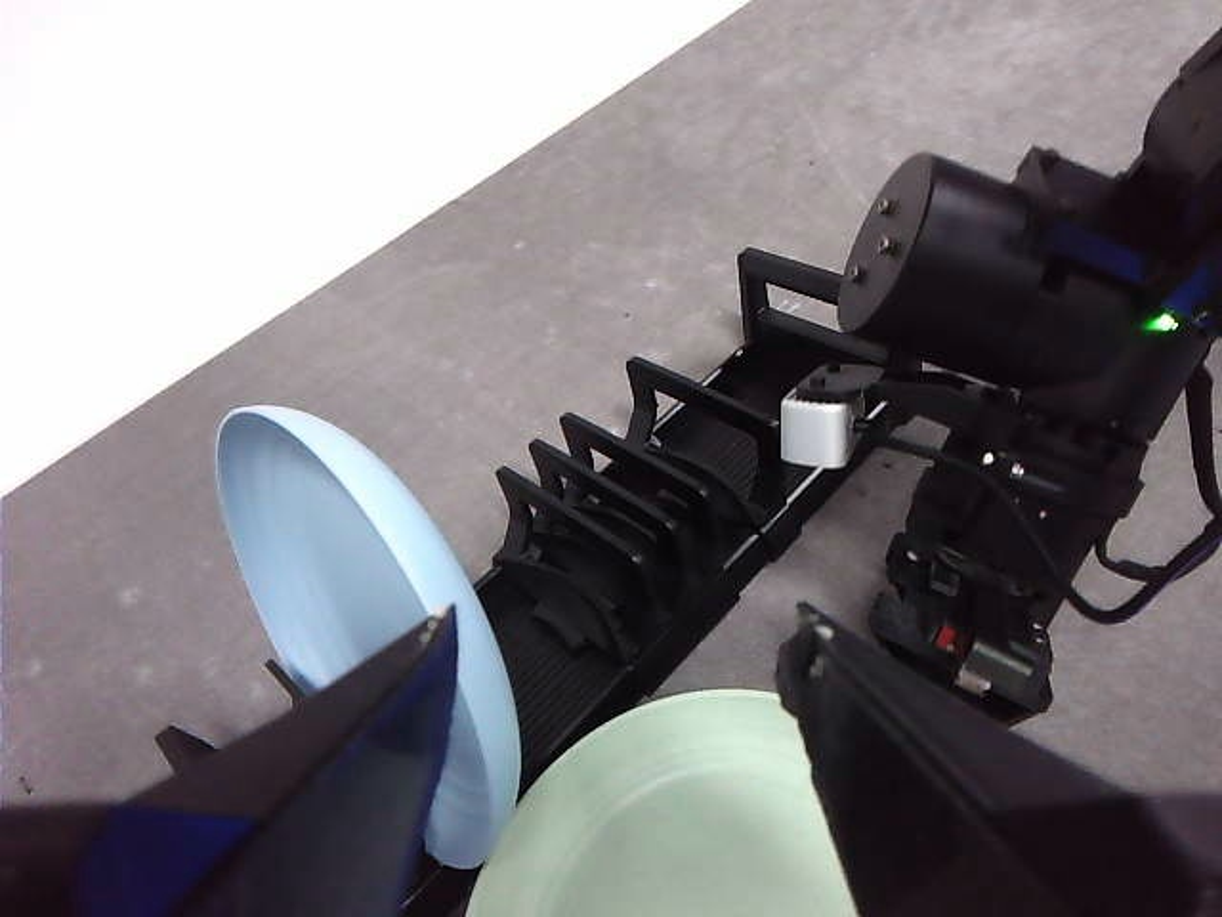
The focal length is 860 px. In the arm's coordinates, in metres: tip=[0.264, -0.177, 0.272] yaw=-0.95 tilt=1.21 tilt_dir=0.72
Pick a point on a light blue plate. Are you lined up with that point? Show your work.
Light blue plate: pixel (354, 574)
Going straight down, the gripper lands: below the image
Error right in the image ≈ -0.163 m
Error up in the image ≈ 0.173 m
Image right, in the arm's axes = (cos(yaw), sin(yaw)) = (cos(-0.95), sin(-0.95)) = (0.582, -0.813)
Image up, in the arm's axes = (-sin(yaw), cos(yaw)) = (0.813, 0.582)
Move = error right × image right + error up × image up = -0.163 × (0.582, -0.813) + 0.173 × (0.813, 0.582) = (0.046, 0.233) m
Target = tip + move = (0.264, -0.177) + (0.046, 0.233) = (0.310, 0.056) m
Length of the move = √(0.046² + 0.233²) = 0.237 m
Lined up (within 0.02 m)? 0.237 ≥ 0.02, so no
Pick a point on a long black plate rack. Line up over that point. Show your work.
Long black plate rack: pixel (650, 478)
Going straight down, the gripper lands: below the image
Error right in the image ≈ -0.034 m
Error up in the image ≈ 0.228 m
Image right, in the arm's axes = (cos(yaw), sin(yaw)) = (cos(-0.95), sin(-0.95)) = (0.582, -0.813)
Image up, in the arm's axes = (-sin(yaw), cos(yaw)) = (0.813, 0.582)
Move = error right × image right + error up × image up = -0.034 × (0.582, -0.813) + 0.228 × (0.813, 0.582) = (0.166, 0.160) m
Target = tip + move = (0.264, -0.177) + (0.166, 0.160) = (0.430, -0.017) m
Length of the move = √(0.166² + 0.160²) = 0.231 m
Already lined up (within 0.02 m)? 0.231 ≥ 0.02, so no
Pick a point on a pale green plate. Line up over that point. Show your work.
Pale green plate: pixel (669, 803)
Going straight down, the gripper lands: below the image
Error right in the image ≈ -0.047 m
Error up in the image ≈ 0.105 m
Image right, in the arm's axes = (cos(yaw), sin(yaw)) = (cos(-0.95), sin(-0.95)) = (0.582, -0.813)
Image up, in the arm's axes = (-sin(yaw), cos(yaw)) = (0.813, 0.582)
Move = error right × image right + error up × image up = -0.047 × (0.582, -0.813) + 0.105 × (0.813, 0.582) = (0.058, 0.099) m
Target = tip + move = (0.264, -0.177) + (0.058, 0.099) = (0.322, -0.078) m
Length of the move = √(0.058² + 0.099²) = 0.115 m
Already lined up (within 0.02 m)? 0.115 ≥ 0.02, so no
